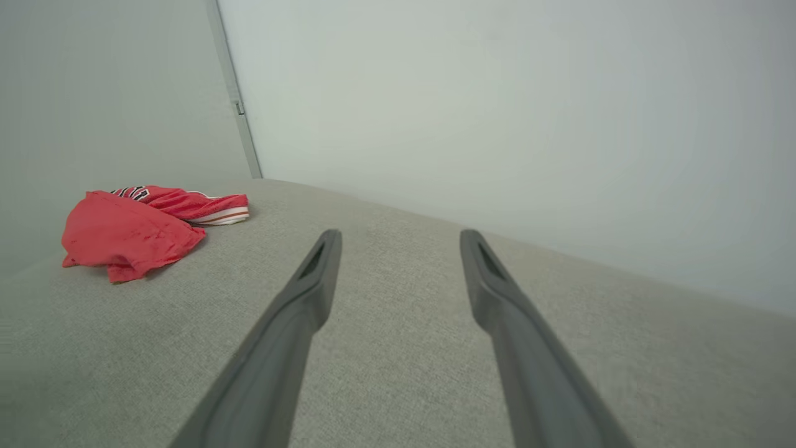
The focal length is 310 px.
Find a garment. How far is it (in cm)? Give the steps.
Location: (200, 209)
Edges: (135, 200), (248, 212)
Size in pixels = √((248 - 135)² + (212 - 200)²) = 114 px
Physical size ≈ 15.6 cm
Depth = focal length × physical size / size in pixels = 310 × 15.6 / 114 = 42.4 cm
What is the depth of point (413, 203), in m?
0.665
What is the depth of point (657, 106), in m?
0.392
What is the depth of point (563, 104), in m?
0.447
